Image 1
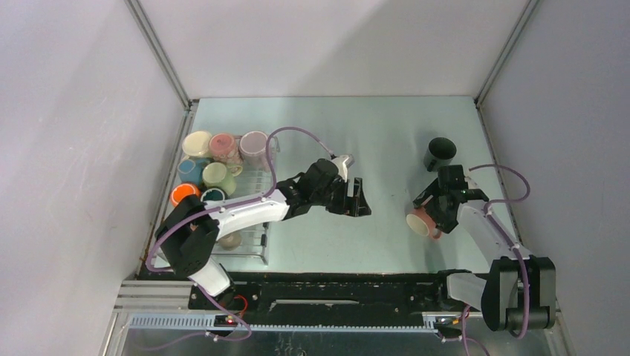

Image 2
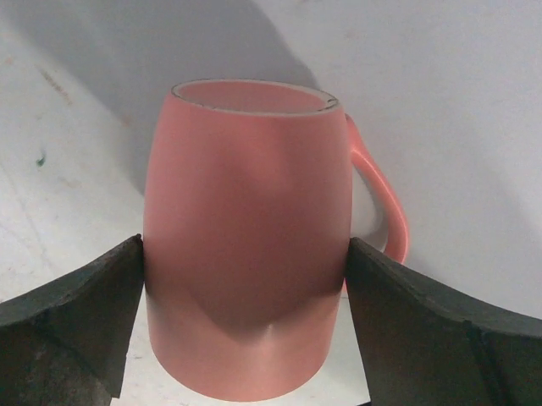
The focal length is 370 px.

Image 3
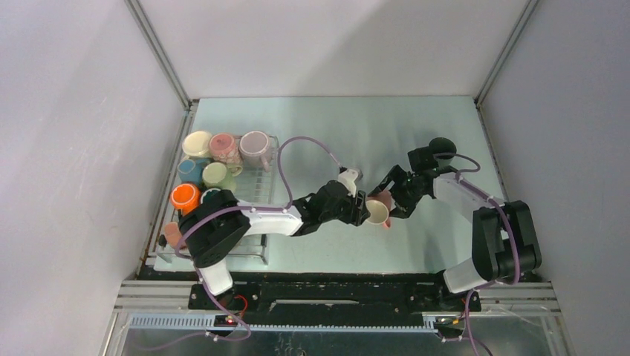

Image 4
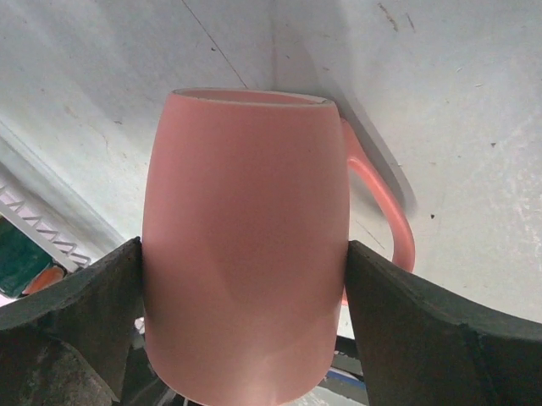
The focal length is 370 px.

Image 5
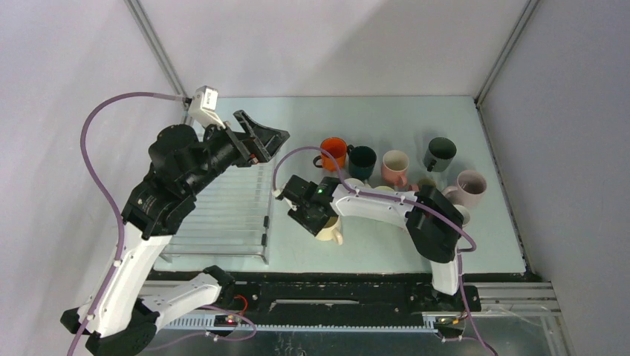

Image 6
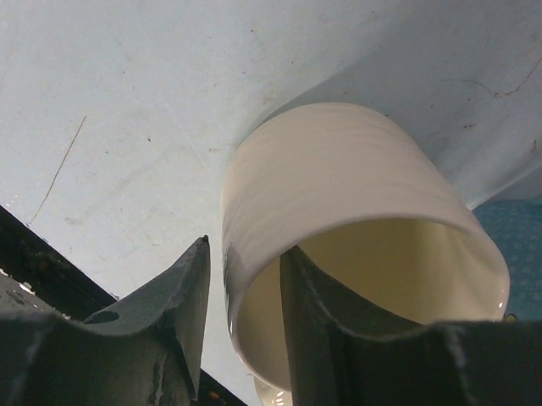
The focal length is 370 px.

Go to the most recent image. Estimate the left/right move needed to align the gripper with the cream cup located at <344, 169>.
Right 3.2 cm.
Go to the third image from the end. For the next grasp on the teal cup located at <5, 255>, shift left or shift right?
Left.
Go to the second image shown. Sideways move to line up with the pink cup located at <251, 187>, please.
Right 0.2 cm.
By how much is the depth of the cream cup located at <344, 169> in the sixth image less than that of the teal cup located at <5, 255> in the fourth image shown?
34.9 cm.
